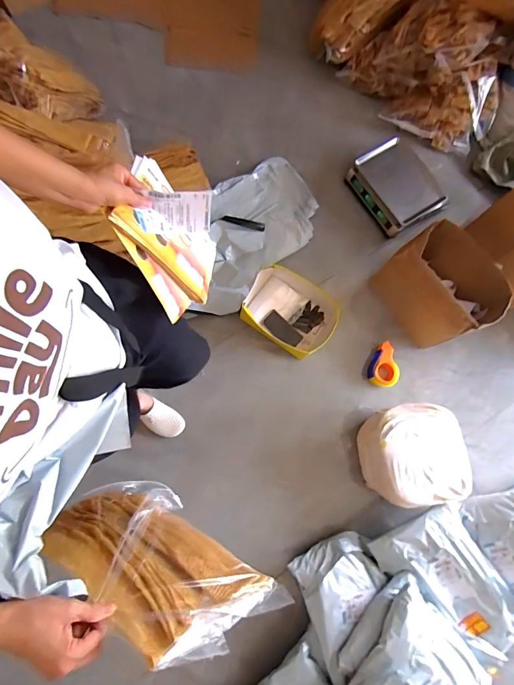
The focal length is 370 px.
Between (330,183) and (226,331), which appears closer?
(226,331)

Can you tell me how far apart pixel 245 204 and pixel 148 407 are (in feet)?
2.797

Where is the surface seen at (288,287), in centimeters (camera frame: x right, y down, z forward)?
(12.2, -21.0, 139.5)

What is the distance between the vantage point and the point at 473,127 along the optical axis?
1428mm

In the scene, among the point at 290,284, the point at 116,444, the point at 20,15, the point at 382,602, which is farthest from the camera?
the point at 20,15

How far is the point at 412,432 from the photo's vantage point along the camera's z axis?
1.129 m

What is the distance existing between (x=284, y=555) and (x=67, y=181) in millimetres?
1180

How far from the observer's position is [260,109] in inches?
62.34

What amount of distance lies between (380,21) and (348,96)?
258mm

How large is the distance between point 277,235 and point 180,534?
1102mm

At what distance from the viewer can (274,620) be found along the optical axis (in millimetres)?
1252

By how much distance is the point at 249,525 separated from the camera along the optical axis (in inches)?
47.70

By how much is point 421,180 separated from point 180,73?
1.154 meters

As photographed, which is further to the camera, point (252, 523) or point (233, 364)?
point (233, 364)

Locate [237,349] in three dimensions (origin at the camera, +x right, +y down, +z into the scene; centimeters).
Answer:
(-7.3, 2.6, 140.1)

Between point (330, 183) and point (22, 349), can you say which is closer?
point (22, 349)

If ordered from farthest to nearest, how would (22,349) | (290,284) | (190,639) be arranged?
(290,284) > (190,639) > (22,349)

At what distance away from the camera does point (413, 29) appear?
4.555ft

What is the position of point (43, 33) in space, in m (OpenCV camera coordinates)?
(-0.934, -1.351, 1.594)

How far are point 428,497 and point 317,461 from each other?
1.185 ft

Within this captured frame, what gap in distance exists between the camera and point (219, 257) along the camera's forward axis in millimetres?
1376

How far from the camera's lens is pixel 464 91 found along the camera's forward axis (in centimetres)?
137.4

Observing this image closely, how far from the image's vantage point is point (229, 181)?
4.768 ft
